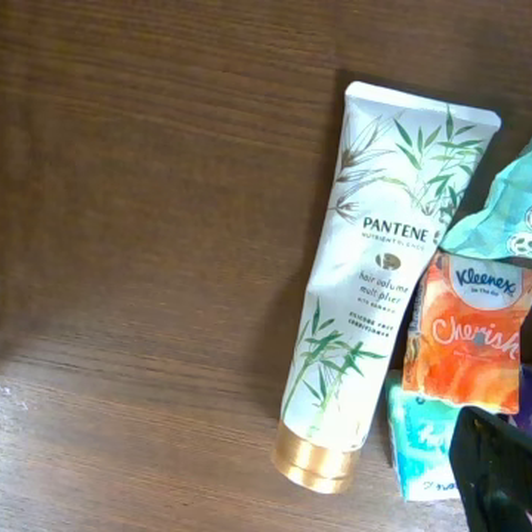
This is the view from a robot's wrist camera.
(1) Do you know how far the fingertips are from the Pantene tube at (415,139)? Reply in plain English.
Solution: Distance is 195 mm.
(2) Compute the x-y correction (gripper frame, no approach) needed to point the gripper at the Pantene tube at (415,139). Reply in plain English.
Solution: The gripper should go 97 mm right and 25 mm up.
